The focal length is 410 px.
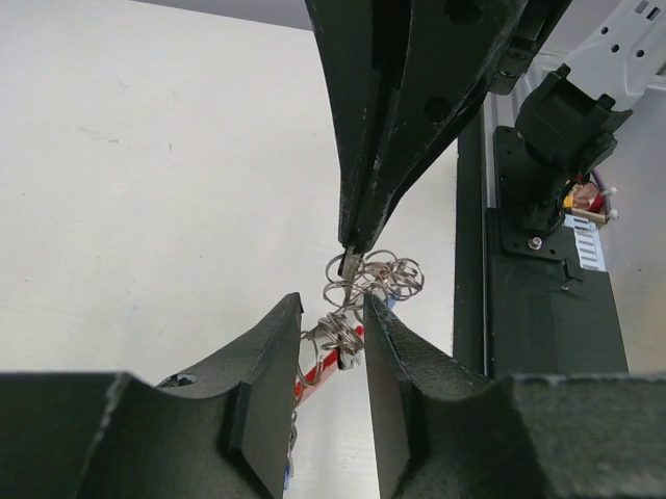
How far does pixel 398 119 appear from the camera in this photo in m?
0.12

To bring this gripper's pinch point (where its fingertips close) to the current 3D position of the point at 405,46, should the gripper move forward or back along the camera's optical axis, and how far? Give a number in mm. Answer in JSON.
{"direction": "back", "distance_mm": 39}

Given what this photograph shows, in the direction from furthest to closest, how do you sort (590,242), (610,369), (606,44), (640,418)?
(590,242) → (610,369) → (606,44) → (640,418)

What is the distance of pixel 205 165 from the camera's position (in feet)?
1.56

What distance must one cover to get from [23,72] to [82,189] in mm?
238

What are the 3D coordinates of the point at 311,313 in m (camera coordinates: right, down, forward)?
(-0.023, 0.055, 0.390)

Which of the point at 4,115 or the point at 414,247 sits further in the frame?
the point at 4,115

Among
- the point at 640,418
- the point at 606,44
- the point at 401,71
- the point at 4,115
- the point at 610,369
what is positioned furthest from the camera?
the point at 4,115

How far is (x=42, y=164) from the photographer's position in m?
0.46

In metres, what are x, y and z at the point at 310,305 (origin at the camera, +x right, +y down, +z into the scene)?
(-0.024, 0.047, 0.394)

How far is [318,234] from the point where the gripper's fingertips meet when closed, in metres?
0.29

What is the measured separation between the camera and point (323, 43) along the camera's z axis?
4.51 inches

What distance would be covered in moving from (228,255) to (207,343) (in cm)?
9.4

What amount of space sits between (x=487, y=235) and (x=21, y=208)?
50.3 cm

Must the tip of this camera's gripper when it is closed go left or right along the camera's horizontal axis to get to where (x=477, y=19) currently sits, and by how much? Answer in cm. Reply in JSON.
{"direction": "right", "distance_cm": 3.3}

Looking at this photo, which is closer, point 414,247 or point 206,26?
point 414,247

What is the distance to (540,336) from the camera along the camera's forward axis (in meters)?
0.39

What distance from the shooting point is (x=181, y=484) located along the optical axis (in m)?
0.05

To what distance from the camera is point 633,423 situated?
3.1 centimetres

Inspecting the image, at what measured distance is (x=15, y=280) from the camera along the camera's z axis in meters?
0.39

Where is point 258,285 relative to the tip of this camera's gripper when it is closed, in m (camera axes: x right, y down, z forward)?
(-0.074, 0.012, 0.252)

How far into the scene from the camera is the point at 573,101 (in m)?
0.36

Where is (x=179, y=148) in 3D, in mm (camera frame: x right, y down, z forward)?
(-187, -129, 487)

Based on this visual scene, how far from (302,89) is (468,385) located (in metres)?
0.55

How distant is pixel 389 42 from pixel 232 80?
51.0cm

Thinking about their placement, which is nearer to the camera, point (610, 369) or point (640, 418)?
point (640, 418)

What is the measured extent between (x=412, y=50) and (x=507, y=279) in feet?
1.20
